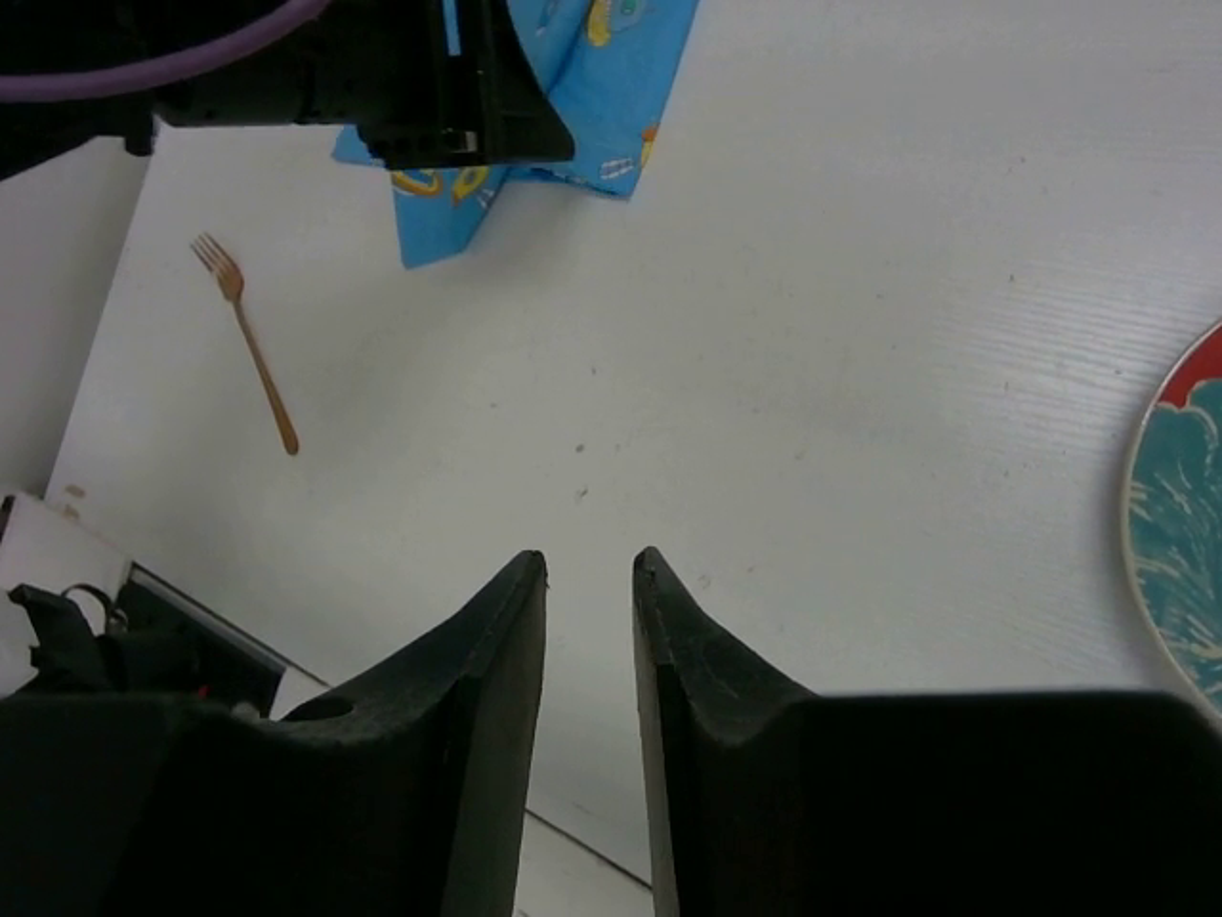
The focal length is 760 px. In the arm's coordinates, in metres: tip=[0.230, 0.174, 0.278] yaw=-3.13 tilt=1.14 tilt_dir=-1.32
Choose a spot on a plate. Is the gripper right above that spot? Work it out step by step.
Plate: pixel (1173, 476)
Spot straight below the gripper: (840, 596)
Offset right in the picture ≈ 0.140 m
Offset up in the picture ≈ 0.043 m
Picture right, in the arm's axes = (cos(yaw), sin(yaw)) = (cos(-3.13), sin(-3.13)) = (-1.000, -0.012)
Picture up, in the arm's axes = (-sin(yaw), cos(yaw)) = (0.012, -1.000)
Move = offset right × picture right + offset up × picture up = 0.140 × (-1.000, -0.012) + 0.043 × (0.012, -1.000) = (-0.139, -0.045) m
Target = tip + move = (0.230, 0.174) + (-0.139, -0.045) = (0.091, 0.129) m
Length of the move = √((-0.139)² + (-0.045)²) = 0.146 m
Lined up (within 0.02 m)? 0.146 ≥ 0.02, so no
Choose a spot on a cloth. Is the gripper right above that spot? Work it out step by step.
Cloth: pixel (604, 56)
Spot straight below the gripper: (840, 596)
Offset right in the picture ≈ -0.114 m
Offset up in the picture ≈ 0.335 m
Picture right, in the arm's axes = (cos(yaw), sin(yaw)) = (cos(-3.13), sin(-3.13)) = (-1.000, -0.012)
Picture up, in the arm's axes = (-sin(yaw), cos(yaw)) = (0.012, -1.000)
Move = offset right × picture right + offset up × picture up = -0.114 × (-1.000, -0.012) + 0.335 × (0.012, -1.000) = (0.118, -0.334) m
Target = tip + move = (0.230, 0.174) + (0.118, -0.334) = (0.348, -0.160) m
Length of the move = √(0.118² + (-0.334)²) = 0.354 m
Lined up (within 0.02 m)? 0.354 ≥ 0.02, so no
